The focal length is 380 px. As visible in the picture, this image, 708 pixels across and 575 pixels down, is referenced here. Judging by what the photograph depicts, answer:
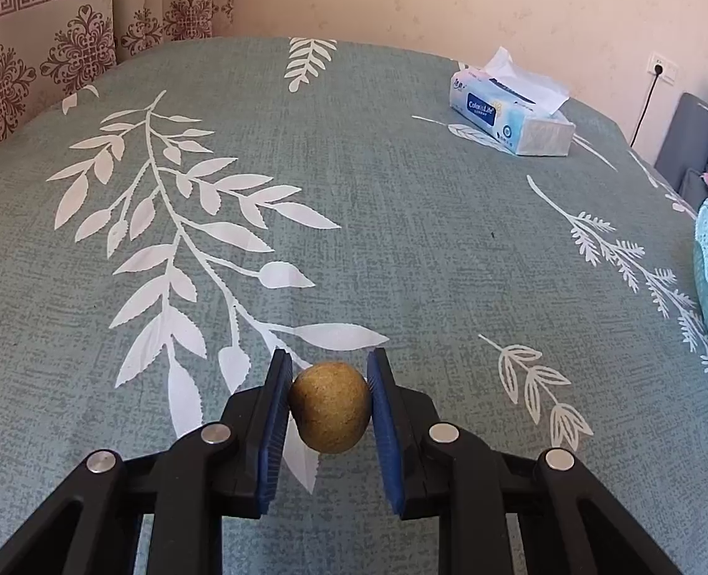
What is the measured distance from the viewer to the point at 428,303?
0.639 ft

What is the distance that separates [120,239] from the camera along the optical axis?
0.189 m

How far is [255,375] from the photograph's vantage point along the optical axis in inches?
5.95

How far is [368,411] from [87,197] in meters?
0.221

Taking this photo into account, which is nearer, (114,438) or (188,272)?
(114,438)

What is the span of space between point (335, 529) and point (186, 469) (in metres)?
0.073

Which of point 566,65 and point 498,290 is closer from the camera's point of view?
point 498,290

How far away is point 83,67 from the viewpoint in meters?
0.363

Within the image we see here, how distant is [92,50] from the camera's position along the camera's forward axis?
0.358 metres

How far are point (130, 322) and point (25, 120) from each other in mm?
440

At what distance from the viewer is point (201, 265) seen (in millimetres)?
188

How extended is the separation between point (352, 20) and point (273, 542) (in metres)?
1.175

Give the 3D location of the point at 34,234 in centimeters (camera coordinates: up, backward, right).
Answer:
(2.9, -17.0, -19.1)

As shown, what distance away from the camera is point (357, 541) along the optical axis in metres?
0.112

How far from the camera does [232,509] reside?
0.215ft

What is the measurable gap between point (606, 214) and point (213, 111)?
1.237 ft

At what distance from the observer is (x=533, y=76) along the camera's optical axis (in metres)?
0.349

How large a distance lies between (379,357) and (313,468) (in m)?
0.051

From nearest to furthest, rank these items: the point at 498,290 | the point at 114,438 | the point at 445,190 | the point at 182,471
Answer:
1. the point at 182,471
2. the point at 114,438
3. the point at 498,290
4. the point at 445,190

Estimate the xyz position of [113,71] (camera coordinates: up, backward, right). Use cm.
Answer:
(26.9, -35.7, -30.0)

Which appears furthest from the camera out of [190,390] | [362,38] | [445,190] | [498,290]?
[362,38]

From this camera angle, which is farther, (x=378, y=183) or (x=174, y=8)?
(x=174, y=8)

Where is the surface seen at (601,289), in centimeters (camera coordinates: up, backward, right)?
(-0.4, -22.6, 17.1)
